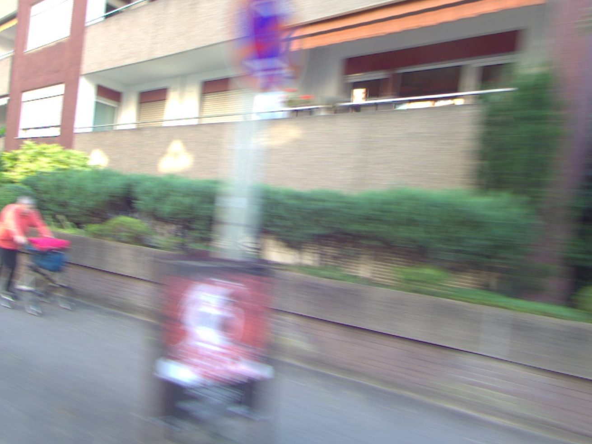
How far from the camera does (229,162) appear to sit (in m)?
8.09

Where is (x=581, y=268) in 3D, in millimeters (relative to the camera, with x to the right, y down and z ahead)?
(3606, 575, 6092)

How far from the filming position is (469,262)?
460 centimetres

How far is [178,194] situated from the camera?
18.8 feet

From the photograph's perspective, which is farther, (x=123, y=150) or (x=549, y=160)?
(x=123, y=150)

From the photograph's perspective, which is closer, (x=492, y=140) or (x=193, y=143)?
(x=492, y=140)

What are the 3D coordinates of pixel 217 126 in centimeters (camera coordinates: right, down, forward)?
(-150, -173, 834)

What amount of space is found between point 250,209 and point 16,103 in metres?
15.1

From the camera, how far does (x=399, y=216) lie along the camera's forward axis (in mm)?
4406

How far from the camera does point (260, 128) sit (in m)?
2.46

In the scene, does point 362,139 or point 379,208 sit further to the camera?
point 362,139

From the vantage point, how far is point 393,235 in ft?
14.2

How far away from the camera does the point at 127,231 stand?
19.2 ft

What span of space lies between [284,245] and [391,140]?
2.38 metres

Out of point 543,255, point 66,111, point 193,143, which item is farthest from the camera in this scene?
point 66,111

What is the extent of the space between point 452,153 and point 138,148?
6788mm

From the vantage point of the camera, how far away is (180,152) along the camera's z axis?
29.2 ft

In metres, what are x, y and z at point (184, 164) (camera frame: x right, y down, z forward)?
(-2.25, -1.11, 8.82)

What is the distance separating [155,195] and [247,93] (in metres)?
3.87

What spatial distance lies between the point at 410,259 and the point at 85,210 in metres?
4.70

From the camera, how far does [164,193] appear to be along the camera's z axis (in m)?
5.99

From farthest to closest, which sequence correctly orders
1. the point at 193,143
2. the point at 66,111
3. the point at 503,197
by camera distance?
the point at 66,111 > the point at 193,143 > the point at 503,197

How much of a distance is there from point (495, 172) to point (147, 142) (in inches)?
285
